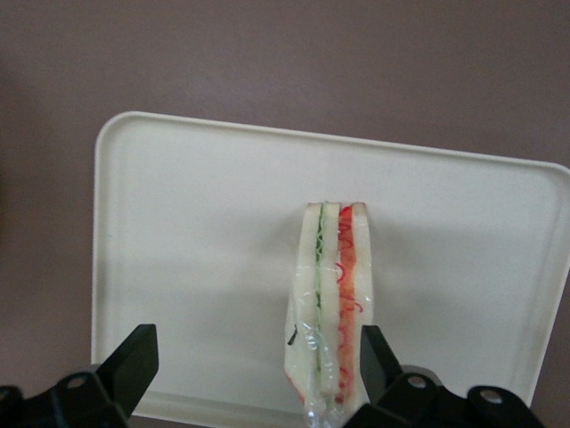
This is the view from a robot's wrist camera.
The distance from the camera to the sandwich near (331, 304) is 8 inches.
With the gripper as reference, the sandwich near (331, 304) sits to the right.
